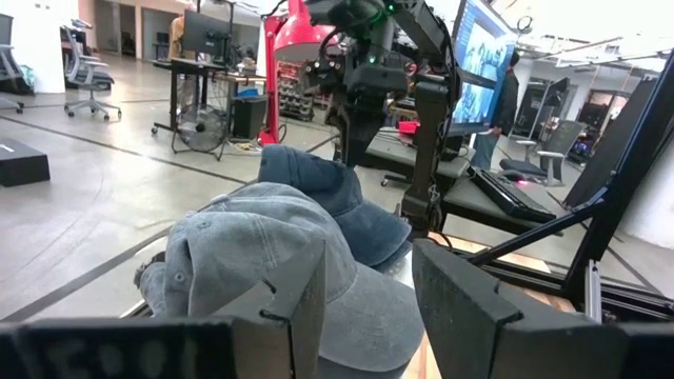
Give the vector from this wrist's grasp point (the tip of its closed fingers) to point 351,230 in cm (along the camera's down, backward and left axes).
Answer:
(2.2, -26.8, -0.2)

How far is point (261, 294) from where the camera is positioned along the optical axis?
0.070 meters

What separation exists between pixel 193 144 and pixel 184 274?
328.3 centimetres

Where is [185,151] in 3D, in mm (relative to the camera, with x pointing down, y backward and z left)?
(-366, -2971, 1348)

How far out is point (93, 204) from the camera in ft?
6.567

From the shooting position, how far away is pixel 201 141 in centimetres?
324.2

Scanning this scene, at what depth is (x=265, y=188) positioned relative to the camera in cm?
30.8

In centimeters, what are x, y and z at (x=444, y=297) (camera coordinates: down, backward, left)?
(2.5, -8.1, -2.5)

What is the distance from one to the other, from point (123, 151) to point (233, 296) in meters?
3.059

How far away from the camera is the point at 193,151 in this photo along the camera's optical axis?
3002mm

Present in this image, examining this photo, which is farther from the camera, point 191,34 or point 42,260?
point 191,34

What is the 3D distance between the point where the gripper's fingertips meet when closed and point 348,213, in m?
0.272

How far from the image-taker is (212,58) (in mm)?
3392

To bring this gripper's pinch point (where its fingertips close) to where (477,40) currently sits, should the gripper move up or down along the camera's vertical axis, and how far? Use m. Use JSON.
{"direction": "up", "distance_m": 0.491}

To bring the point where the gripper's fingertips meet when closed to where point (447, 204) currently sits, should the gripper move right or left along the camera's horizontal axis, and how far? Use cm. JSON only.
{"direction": "right", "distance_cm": 32.6}

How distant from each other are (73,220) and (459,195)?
1986 mm

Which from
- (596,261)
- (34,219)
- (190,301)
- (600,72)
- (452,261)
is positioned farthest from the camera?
(600,72)

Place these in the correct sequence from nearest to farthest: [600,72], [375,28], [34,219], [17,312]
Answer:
[375,28] → [17,312] → [34,219] → [600,72]

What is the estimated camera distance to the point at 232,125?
11.770 ft

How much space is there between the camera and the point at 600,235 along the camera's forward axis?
720mm

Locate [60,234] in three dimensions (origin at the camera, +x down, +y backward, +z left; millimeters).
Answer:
(210, -1714, 1421)

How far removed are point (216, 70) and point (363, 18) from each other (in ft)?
11.066

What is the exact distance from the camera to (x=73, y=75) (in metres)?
3.899

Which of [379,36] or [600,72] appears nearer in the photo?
[379,36]

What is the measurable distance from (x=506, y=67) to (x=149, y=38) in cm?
539.7

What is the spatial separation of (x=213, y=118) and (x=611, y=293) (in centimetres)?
331.5
